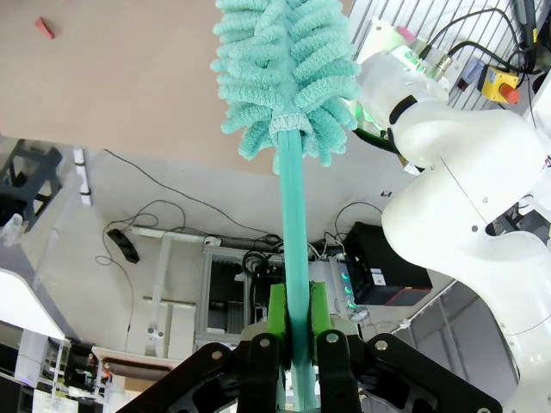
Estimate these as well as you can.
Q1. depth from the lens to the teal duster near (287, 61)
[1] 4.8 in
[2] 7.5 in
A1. 1

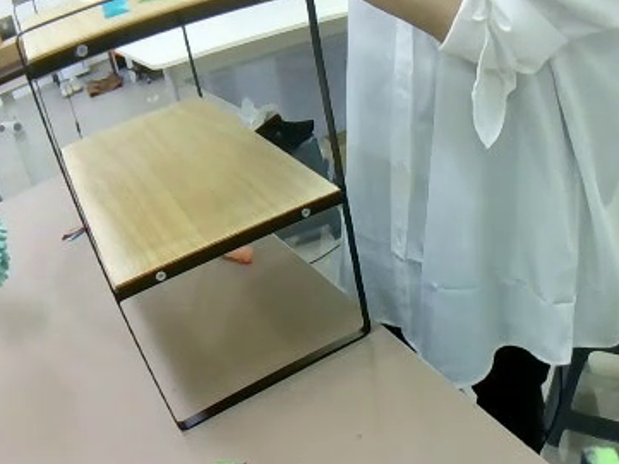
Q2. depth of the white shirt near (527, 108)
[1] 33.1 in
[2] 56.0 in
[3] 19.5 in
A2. 3

